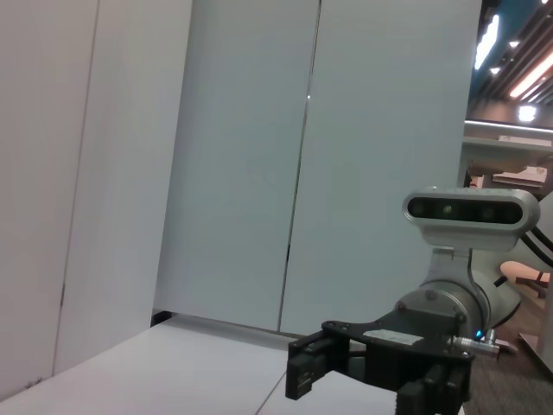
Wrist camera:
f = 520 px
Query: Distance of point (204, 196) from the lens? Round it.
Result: 54 inches
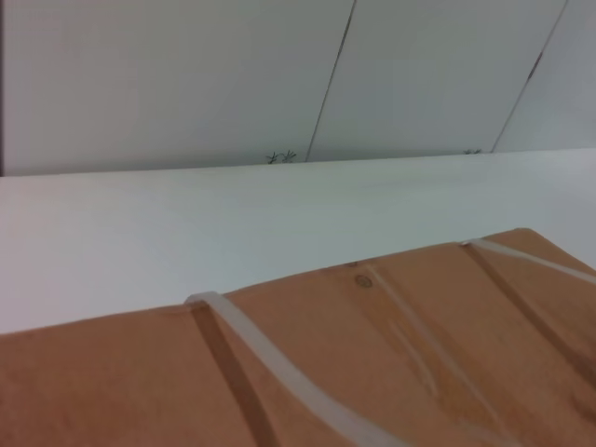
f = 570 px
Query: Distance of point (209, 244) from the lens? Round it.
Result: 22 inches
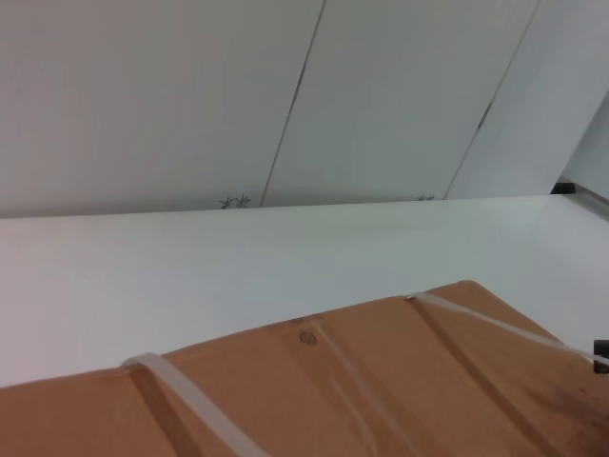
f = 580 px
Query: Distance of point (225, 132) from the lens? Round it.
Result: 28 inches
